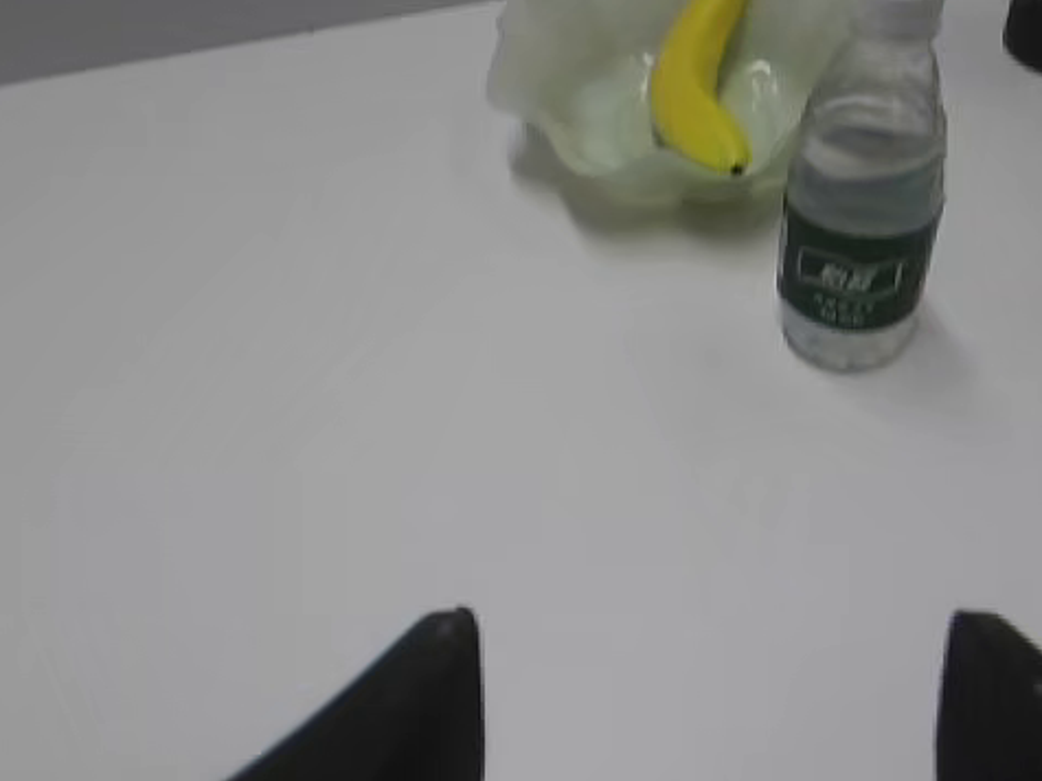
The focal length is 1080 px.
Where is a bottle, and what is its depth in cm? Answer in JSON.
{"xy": [865, 191], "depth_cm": 40.7}
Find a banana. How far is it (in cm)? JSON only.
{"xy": [694, 121], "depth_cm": 52.6}
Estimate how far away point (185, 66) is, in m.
0.645
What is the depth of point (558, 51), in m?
0.598
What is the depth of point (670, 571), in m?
0.414
